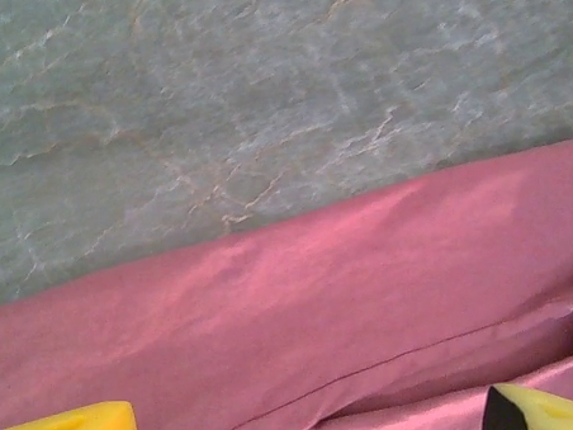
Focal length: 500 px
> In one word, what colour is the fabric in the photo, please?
Pink
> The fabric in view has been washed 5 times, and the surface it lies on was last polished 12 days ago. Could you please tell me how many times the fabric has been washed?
The fabric has been washed 5 times.
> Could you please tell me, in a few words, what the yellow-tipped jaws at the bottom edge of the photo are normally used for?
Gripping and picking up objects
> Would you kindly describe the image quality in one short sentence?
The image is fairly clear, though a little soft and grainy.
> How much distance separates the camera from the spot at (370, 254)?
9.8 inches
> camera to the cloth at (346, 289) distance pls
9.6 inches
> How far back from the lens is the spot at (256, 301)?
9.2 inches
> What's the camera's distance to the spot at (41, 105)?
8.9 inches
